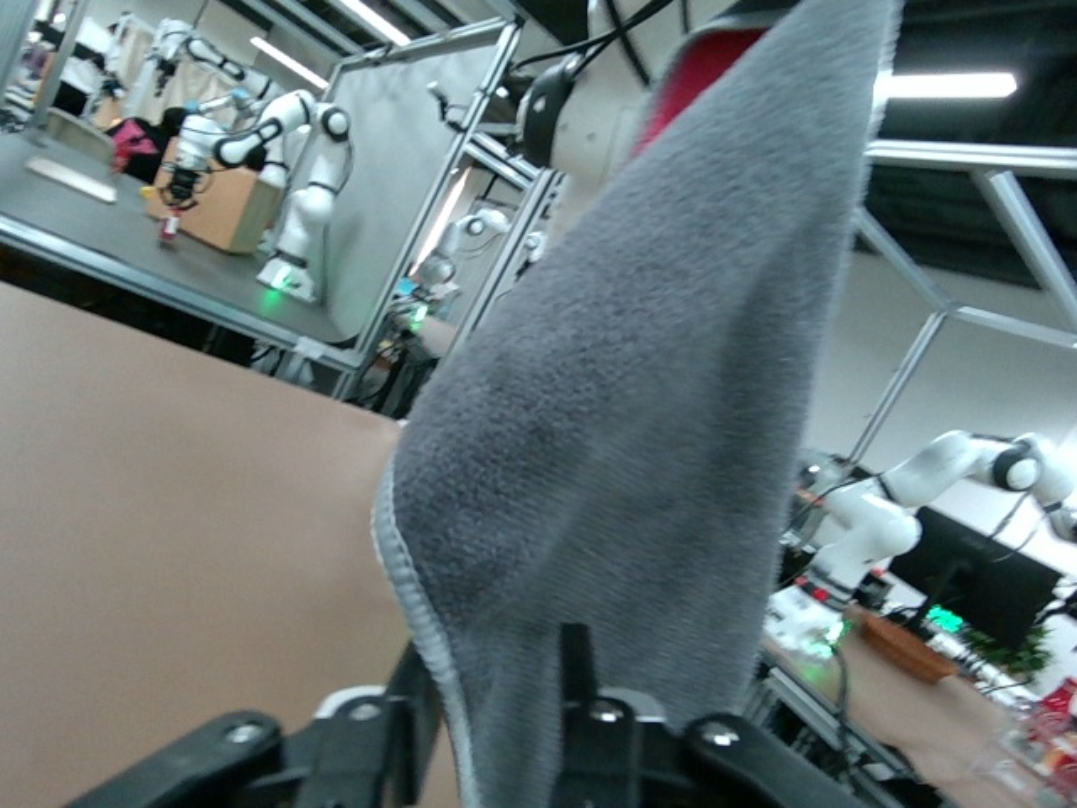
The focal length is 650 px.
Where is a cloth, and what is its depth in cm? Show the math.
Pixel: (638, 423)
Edge pixels: (456, 351), (804, 432)
Size in pixels = sqrt((804 - 456)**2 + (432 - 351)**2) = 357 px
True size ~ 8.7 cm
Distance = focal length * true size / size in pixels = 650 * 8.7 / 357 = 15.8 cm
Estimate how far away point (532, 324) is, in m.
0.14
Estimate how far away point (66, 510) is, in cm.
65.3
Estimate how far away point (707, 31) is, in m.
0.31
